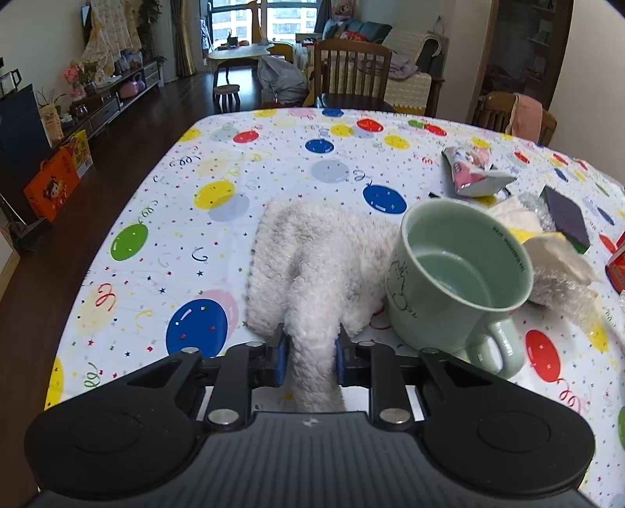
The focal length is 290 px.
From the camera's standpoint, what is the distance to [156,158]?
175.6cm

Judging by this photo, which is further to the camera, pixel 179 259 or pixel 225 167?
pixel 225 167

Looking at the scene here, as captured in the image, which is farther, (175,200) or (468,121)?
(468,121)

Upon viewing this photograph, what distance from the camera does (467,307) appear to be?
0.390ft

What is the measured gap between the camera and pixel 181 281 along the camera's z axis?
209mm

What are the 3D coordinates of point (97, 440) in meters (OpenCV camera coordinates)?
(-0.044, 0.037, 0.039)

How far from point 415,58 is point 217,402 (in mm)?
2058

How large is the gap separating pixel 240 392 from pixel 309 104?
184.6 centimetres

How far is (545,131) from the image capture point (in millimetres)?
823

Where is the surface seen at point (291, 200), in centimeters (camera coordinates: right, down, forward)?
(-1.7, -5.7, 27.5)

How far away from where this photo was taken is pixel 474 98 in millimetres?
1655

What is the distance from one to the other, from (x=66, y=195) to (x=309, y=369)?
217.8 centimetres

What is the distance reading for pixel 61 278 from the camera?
1.043m

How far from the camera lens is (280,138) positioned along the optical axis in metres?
0.368

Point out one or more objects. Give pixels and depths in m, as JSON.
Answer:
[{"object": "balloon tablecloth", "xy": [156, 219], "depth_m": 0.255}, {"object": "pink wrapper", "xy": [475, 172], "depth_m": 0.272}, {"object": "pale green mug", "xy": [457, 285], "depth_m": 0.189}, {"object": "fluffy white cloth", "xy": [313, 270], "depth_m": 0.132}]

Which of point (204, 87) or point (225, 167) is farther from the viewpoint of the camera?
point (204, 87)

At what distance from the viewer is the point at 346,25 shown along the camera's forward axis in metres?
2.799

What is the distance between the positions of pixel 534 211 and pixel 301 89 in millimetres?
2145
